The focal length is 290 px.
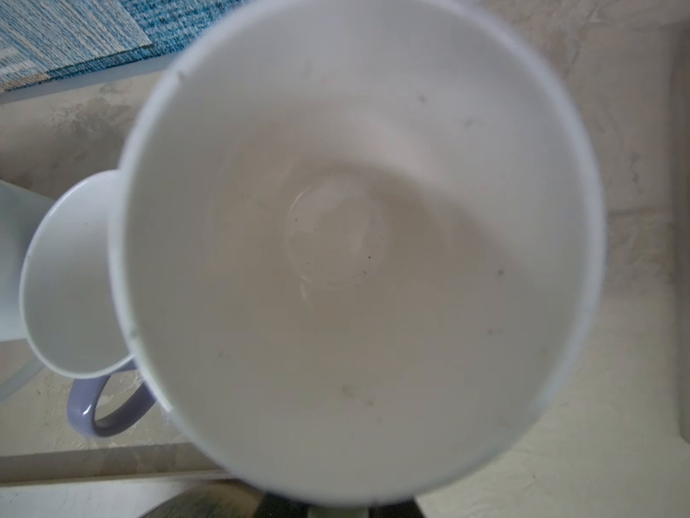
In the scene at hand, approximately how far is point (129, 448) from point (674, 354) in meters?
0.34

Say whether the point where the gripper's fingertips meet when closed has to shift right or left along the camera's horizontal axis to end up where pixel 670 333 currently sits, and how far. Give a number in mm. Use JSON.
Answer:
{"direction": "right", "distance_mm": 179}

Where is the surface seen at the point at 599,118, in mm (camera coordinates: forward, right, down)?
(187, 159, -83)

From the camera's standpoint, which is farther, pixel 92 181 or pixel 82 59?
pixel 82 59

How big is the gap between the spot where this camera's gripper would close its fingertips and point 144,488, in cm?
18.5

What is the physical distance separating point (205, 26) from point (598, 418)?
1.309ft

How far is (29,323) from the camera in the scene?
12.7 centimetres

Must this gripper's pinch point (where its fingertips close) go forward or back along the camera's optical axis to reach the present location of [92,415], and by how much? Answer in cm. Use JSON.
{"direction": "forward", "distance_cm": 3.8}

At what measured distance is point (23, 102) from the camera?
0.28 metres

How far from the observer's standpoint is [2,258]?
0.13m

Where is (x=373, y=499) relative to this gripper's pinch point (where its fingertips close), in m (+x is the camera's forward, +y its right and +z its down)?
(-0.036, 0.009, -0.004)

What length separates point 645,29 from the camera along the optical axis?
0.19 meters

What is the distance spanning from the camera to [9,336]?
0.15m

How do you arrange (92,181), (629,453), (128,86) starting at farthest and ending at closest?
(128,86) → (629,453) → (92,181)

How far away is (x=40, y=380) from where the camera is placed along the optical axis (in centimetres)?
22.1

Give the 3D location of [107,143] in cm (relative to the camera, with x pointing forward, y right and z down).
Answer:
(25.1, -21.2, -9.6)

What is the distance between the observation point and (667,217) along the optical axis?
6.74 inches

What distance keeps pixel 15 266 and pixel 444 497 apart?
9.63 inches

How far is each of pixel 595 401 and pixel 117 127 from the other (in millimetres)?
395

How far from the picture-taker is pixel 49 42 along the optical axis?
0.27 metres

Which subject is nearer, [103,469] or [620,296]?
[620,296]

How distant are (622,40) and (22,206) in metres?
0.36

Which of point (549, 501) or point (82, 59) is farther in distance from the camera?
point (82, 59)

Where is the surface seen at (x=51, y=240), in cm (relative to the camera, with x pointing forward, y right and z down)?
(13.7, -14.3, -0.8)

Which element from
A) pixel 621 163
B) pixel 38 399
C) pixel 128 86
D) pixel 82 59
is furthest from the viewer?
pixel 82 59

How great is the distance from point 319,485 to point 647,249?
21.3 cm

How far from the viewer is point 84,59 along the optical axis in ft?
0.94
